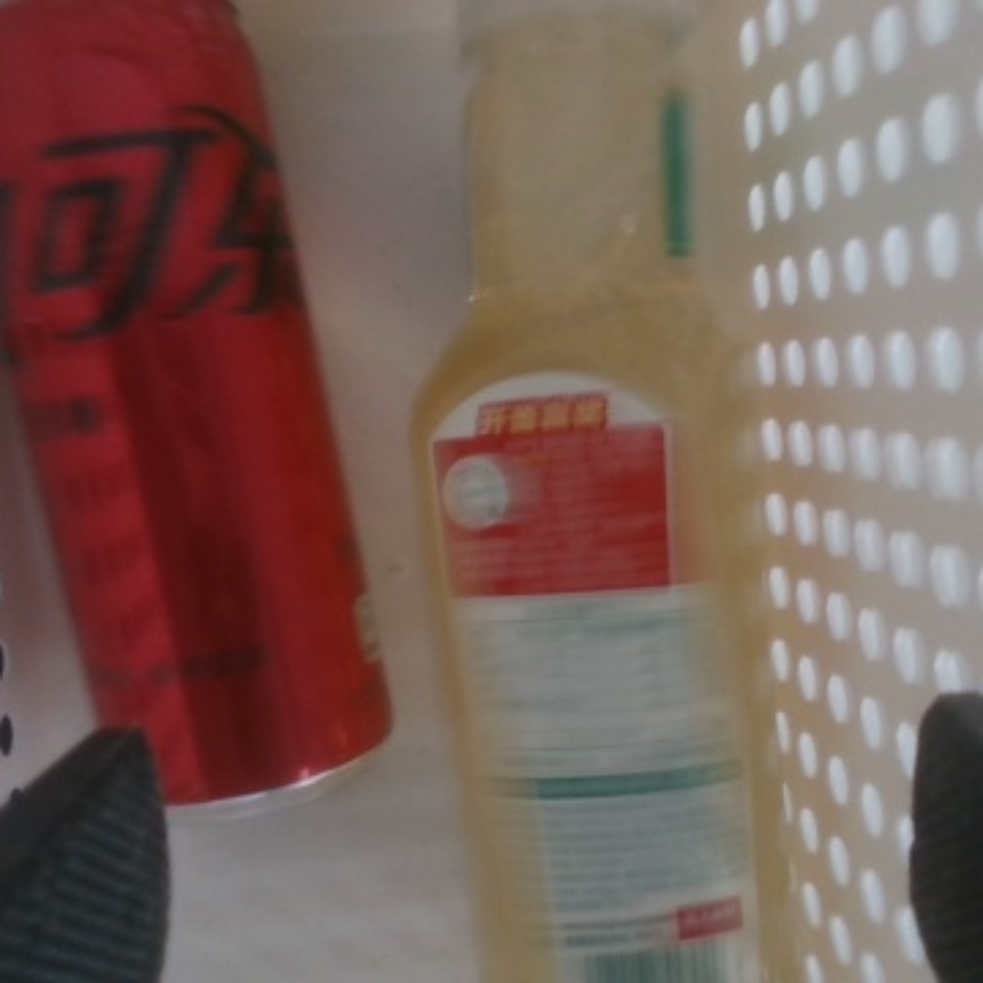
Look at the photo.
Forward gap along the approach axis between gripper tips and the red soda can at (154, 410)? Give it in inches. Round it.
That'd be 4 inches.
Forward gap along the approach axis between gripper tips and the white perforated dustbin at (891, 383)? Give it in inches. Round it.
That'd be 4 inches.
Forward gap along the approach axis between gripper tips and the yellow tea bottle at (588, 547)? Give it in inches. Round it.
That'd be 3 inches.
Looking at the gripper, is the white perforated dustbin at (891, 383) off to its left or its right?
My answer: right.
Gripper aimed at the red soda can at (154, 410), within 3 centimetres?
no
